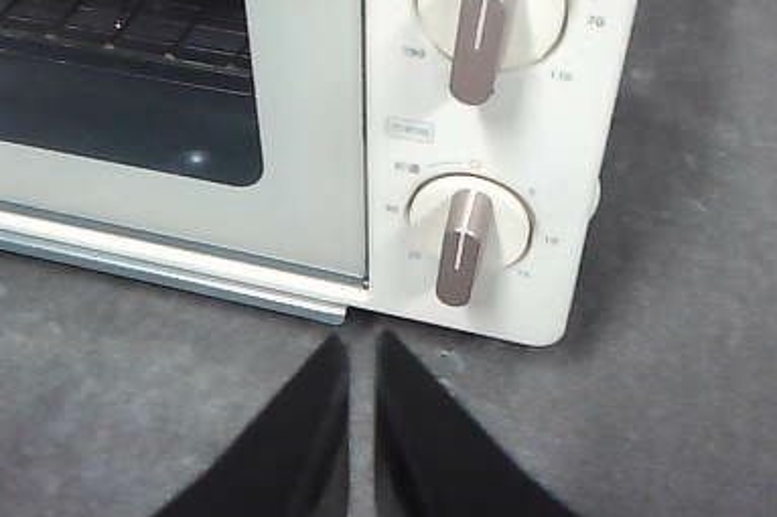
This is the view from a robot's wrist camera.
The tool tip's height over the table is 169 mm.
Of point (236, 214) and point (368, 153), point (368, 153) is higher.
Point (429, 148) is 105 mm above the table.
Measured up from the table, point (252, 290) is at 23 mm.
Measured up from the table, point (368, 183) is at 84 mm.
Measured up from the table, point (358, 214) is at 69 mm.
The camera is 272 mm above the table.
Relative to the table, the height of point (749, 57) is 0 mm.
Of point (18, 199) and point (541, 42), point (541, 42) is higher.
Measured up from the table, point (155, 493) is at 0 mm.
